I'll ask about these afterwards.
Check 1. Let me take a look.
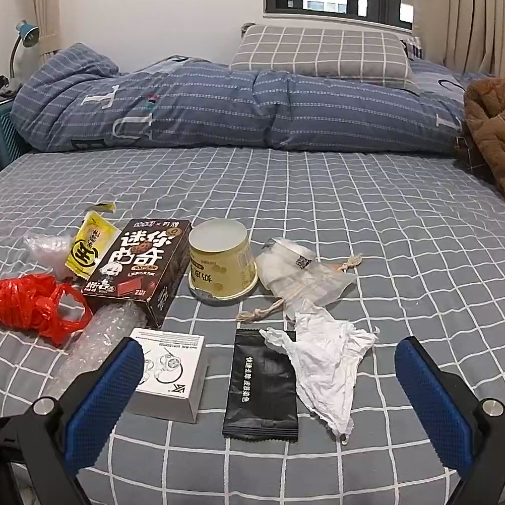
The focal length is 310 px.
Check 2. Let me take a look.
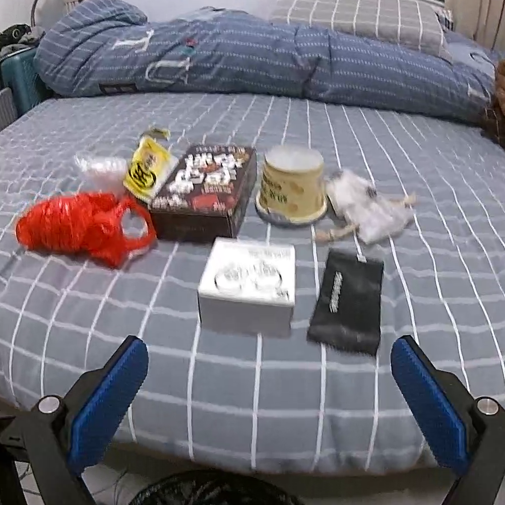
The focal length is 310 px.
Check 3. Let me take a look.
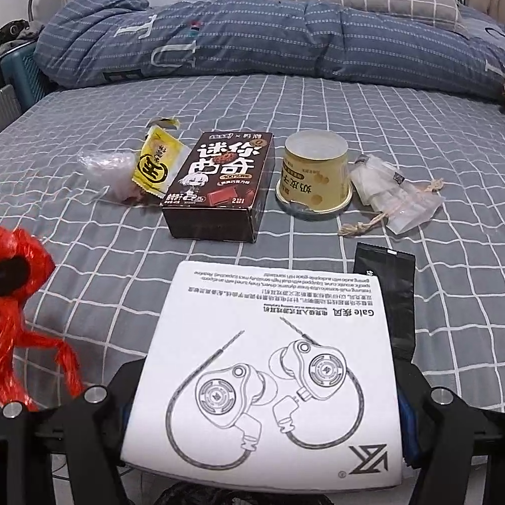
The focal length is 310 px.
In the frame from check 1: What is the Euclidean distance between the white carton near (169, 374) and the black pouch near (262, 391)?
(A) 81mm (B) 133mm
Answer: A
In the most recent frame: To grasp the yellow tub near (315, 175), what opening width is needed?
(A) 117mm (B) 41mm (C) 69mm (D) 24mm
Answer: C
